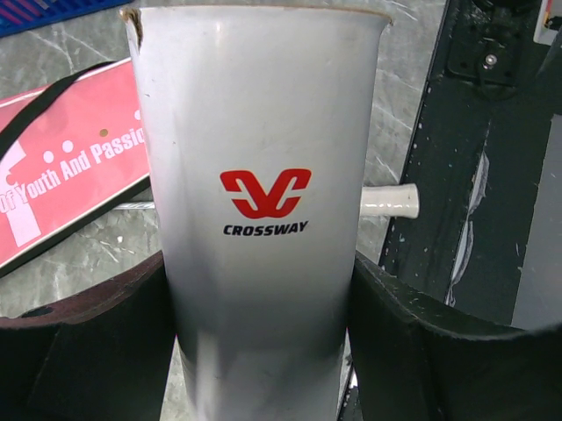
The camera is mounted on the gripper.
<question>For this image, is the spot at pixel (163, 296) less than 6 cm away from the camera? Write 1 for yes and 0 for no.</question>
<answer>0</answer>
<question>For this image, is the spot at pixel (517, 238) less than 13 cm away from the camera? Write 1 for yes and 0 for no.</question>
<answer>0</answer>
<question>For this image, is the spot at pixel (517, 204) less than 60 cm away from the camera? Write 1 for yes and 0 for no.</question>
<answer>1</answer>
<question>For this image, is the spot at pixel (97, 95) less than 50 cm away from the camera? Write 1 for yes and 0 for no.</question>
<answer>1</answer>
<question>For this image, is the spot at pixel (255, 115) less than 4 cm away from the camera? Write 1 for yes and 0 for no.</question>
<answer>0</answer>
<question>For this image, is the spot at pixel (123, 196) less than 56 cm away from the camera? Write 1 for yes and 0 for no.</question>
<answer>1</answer>
